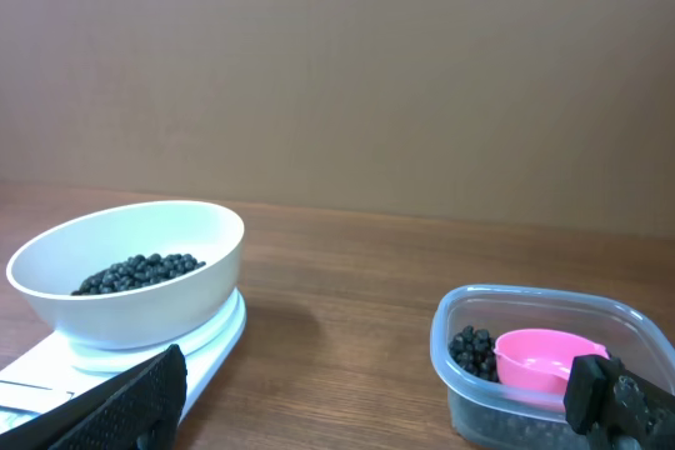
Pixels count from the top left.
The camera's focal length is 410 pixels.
The bowl located at [128, 319] sits 25.1 centimetres from the gripper's fingertips.
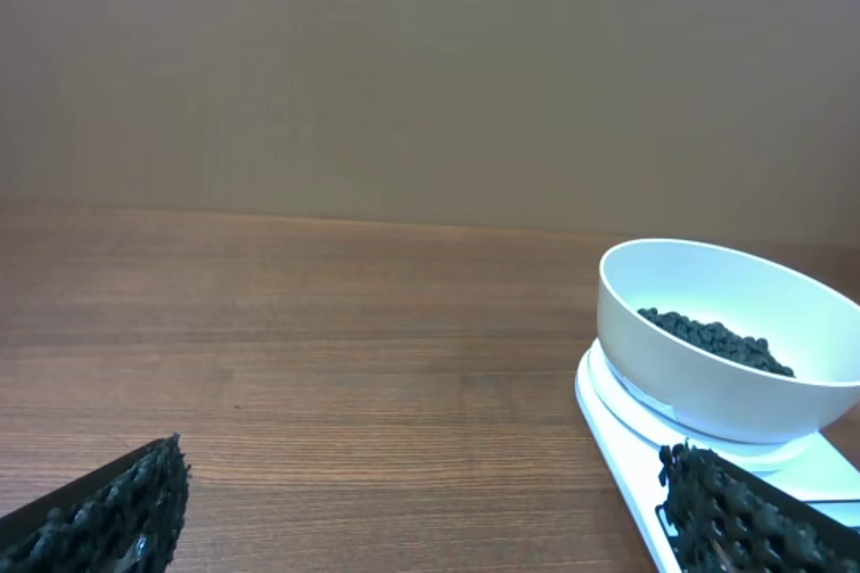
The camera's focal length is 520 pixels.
The bowl located at [698, 279] sits 36.0 centimetres from the gripper's fingertips.
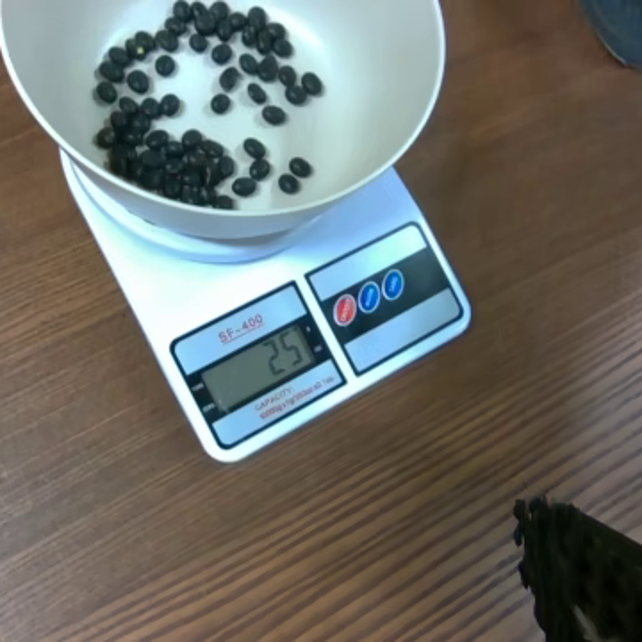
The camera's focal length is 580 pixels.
The scale located at [288, 318] sits 18.4 centimetres from the gripper's fingertips.
